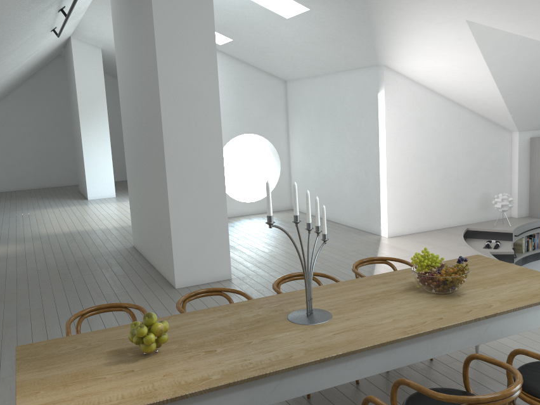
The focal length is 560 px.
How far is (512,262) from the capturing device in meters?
8.12

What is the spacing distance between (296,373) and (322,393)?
140 cm

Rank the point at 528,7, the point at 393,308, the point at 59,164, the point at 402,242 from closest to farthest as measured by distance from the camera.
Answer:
the point at 393,308 < the point at 528,7 < the point at 402,242 < the point at 59,164

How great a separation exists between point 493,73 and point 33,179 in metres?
15.0

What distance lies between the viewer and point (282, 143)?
37.5ft

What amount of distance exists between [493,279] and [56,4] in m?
6.43

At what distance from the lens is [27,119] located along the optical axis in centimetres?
1769

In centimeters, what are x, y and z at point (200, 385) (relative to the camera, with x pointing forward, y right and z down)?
(254, -31, 82)

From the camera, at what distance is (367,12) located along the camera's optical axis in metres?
6.58

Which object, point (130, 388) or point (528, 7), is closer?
point (130, 388)

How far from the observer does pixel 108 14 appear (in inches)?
422

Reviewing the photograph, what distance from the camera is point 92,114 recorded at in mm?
14568

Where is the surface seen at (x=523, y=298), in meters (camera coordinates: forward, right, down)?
(3.40, 1.55, 0.58)

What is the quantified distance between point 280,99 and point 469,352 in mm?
7656

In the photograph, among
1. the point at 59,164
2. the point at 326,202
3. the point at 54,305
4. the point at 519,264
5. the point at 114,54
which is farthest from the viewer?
the point at 59,164

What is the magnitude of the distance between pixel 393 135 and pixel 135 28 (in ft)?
13.1

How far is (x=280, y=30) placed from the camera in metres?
8.29

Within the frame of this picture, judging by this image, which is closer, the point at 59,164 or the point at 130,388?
the point at 130,388

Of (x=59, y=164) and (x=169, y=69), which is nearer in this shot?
(x=169, y=69)

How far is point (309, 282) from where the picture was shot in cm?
329

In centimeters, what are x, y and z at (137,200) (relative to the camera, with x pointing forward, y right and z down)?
(829, -193, -3)

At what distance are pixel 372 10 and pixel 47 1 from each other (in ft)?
12.5

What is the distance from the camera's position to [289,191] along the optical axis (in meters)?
11.6
